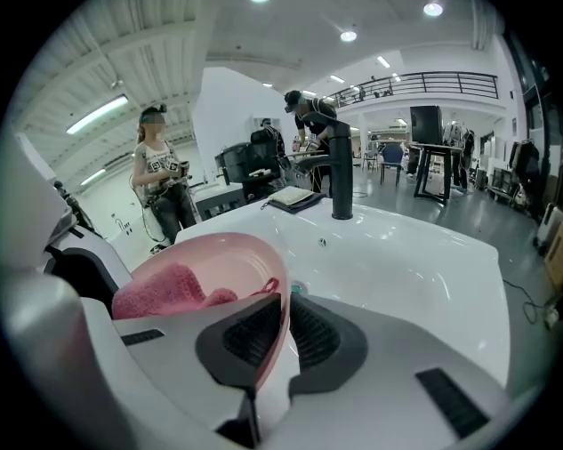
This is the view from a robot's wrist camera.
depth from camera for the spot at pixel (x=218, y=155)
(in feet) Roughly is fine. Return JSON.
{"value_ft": 8}

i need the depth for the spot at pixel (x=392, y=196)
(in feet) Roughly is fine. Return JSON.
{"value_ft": 5}

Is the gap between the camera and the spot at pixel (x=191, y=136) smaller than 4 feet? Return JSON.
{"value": false}

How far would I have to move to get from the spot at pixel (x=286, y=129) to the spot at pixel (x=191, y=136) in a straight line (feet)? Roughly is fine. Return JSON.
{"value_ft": 9}

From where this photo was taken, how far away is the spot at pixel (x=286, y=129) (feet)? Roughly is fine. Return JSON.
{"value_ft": 11}

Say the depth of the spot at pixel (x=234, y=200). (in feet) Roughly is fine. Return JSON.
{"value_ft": 4}

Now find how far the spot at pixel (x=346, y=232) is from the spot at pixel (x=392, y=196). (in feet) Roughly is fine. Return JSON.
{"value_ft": 7}

